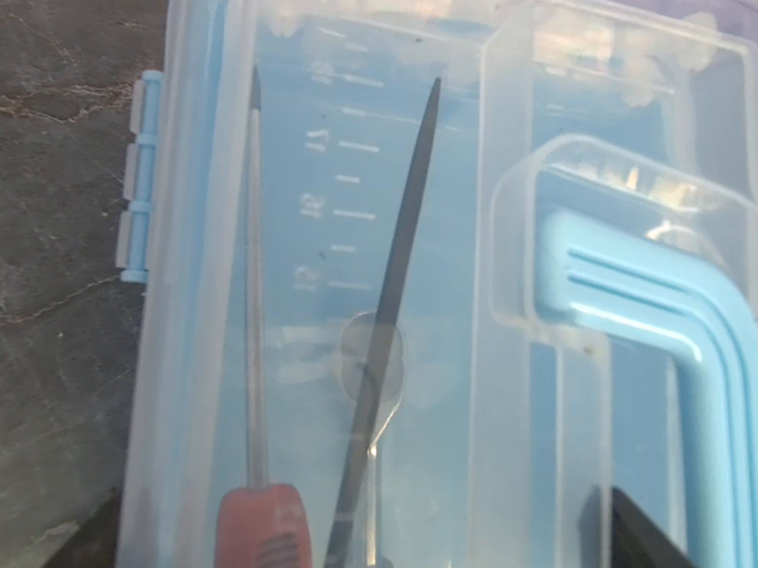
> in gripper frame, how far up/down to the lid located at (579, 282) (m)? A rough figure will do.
up: 0.04 m
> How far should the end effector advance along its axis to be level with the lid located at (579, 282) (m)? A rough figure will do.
0.01 m
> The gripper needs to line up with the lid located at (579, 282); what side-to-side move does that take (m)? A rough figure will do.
right: 0.04 m
